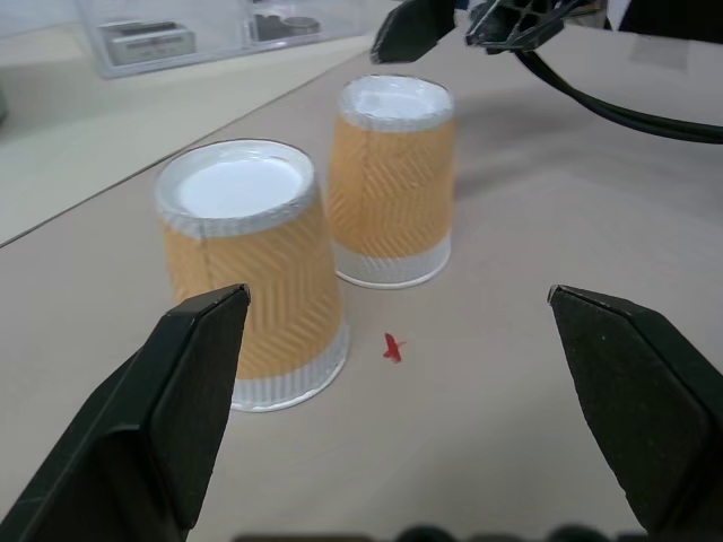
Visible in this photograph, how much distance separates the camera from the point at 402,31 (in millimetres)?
238

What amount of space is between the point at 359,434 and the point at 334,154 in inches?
4.94

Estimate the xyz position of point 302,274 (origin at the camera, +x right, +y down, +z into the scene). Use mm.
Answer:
(-22, 0, 165)

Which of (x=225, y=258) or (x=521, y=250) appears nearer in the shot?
(x=225, y=258)

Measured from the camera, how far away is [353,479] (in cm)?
16.3

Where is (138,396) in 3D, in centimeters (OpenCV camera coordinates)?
(-3.1, 1.7, 6.1)

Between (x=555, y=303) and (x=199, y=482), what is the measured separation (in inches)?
3.26

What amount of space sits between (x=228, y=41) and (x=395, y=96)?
402mm

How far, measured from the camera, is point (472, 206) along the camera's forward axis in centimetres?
29.5

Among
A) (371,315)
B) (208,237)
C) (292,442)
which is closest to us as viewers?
(208,237)

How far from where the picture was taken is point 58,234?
0.890 feet

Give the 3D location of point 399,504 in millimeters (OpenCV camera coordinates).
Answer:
(13, 80, 155)

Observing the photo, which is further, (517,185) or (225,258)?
(517,185)

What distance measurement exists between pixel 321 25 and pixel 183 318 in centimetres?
59.5

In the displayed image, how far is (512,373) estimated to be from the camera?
198mm

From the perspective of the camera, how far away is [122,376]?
6.5cm

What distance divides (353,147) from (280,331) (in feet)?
0.29

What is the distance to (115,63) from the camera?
46.6cm

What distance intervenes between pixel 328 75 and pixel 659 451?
487 mm

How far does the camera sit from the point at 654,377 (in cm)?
6.9

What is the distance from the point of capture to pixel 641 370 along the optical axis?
7.2 centimetres

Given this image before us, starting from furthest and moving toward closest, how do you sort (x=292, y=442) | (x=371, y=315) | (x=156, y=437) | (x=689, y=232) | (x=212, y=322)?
(x=689, y=232) > (x=371, y=315) > (x=292, y=442) > (x=212, y=322) > (x=156, y=437)

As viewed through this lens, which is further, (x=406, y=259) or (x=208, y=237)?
(x=406, y=259)
